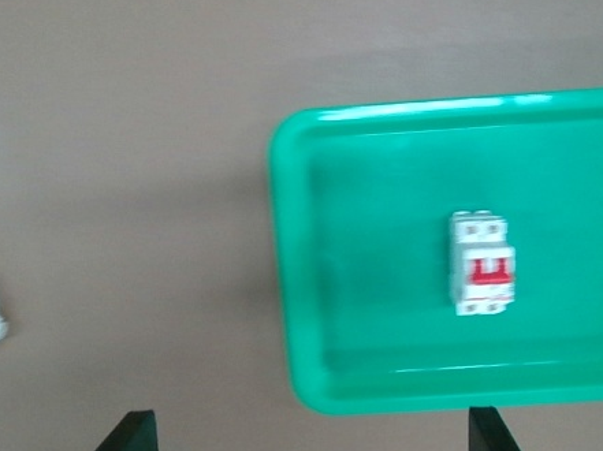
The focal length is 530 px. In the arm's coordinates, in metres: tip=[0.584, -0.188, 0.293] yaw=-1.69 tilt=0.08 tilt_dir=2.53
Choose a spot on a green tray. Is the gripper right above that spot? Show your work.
Green tray: pixel (585, 168)
Going straight down, the gripper lands at: (343, 231)
Error right in the image ≈ 0.203 m
Error up in the image ≈ 0.052 m
Image right, in the arm's axes = (cos(yaw), sin(yaw)) = (cos(-1.69), sin(-1.69)) = (-0.119, -0.993)
Image up, in the arm's axes = (-sin(yaw), cos(yaw)) = (0.993, -0.119)
Move = error right · image right + error up · image up = 0.203 · (-0.119, -0.993) + 0.052 · (0.993, -0.119) = (0.027, -0.208) m
New position = tip + move = (0.584, -0.188) + (0.027, -0.208) = (0.611, -0.396) m
Distance to move = √(0.027² + (-0.208)²) = 0.210 m
Lined up (within 0.02 m)? 0.210 ≥ 0.02, so no
